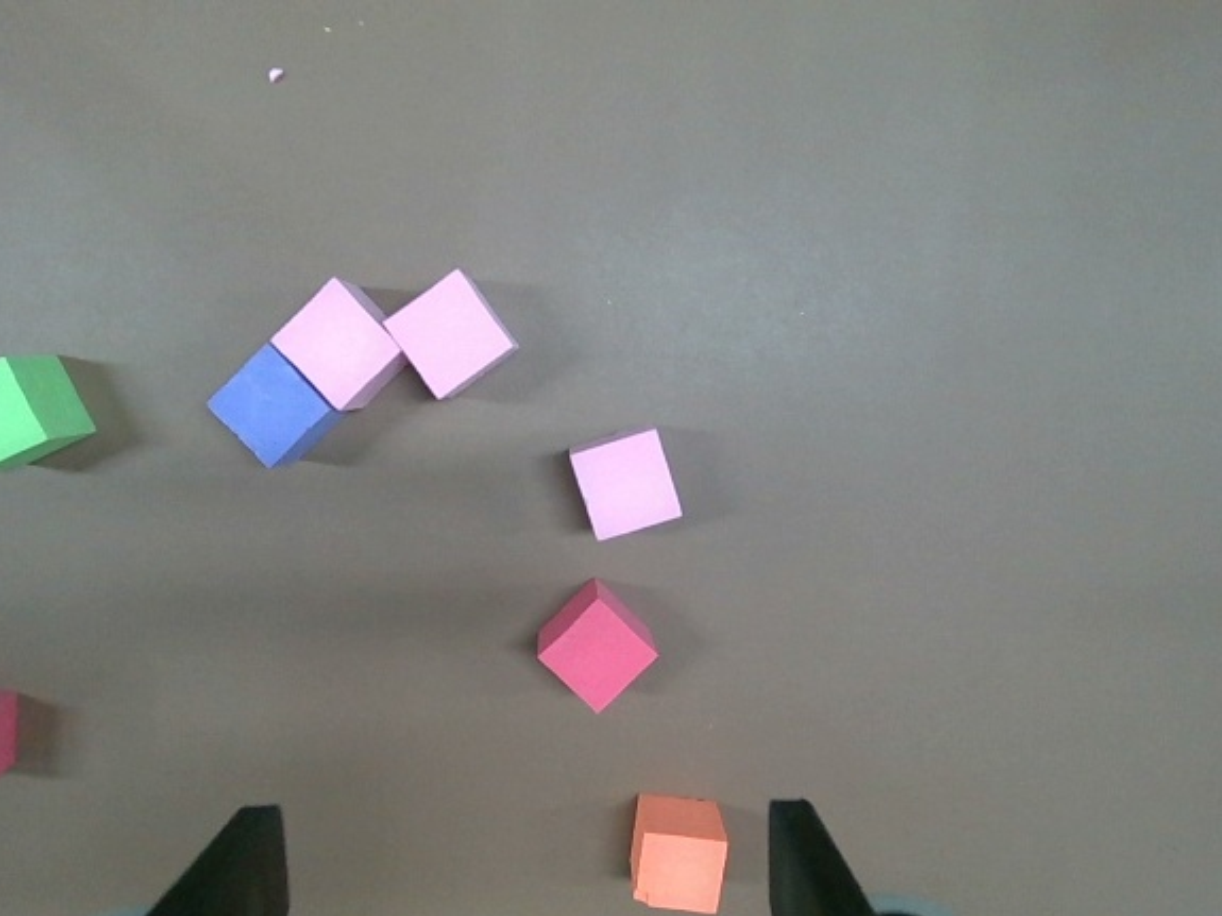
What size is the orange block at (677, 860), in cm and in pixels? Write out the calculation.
Actual span ~ 7.9 cm
Endpoints: (672, 910), (685, 798)
Span in pixels = sqrt((685 - 672)**2 + (910 - 798)**2) = 113 px
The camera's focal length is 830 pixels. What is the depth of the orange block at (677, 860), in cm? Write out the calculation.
Distance from the camera = focal length * actual span / span in pixels = 830 * 7.9 / 113 = 58.0 cm
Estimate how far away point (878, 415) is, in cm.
59.2
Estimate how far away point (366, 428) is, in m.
0.59
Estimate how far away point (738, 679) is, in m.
0.63
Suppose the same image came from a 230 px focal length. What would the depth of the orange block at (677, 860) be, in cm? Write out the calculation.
Distance from the camera = focal length * actual span / span in pixels = 230 * 7.9 / 113 = 16.1 cm
